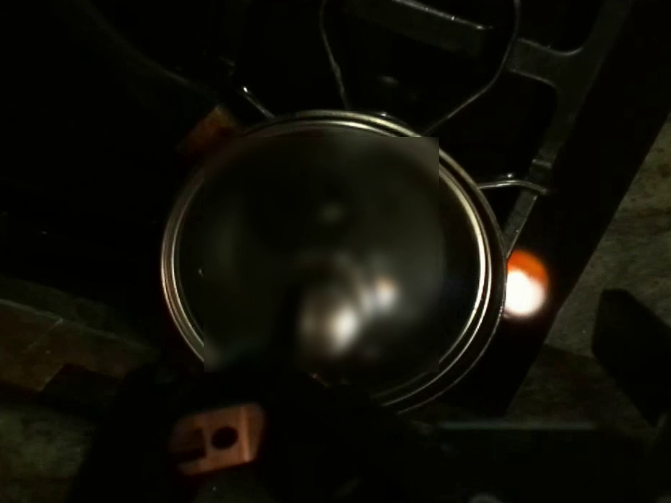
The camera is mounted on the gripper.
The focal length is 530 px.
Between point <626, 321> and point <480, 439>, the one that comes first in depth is point <480, 439>.
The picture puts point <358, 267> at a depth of 0.310 m.
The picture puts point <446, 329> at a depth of 0.317 m.
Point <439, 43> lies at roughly 0.319 m from the camera.
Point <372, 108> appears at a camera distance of 0.345 m.
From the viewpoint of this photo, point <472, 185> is 0.275 m away.
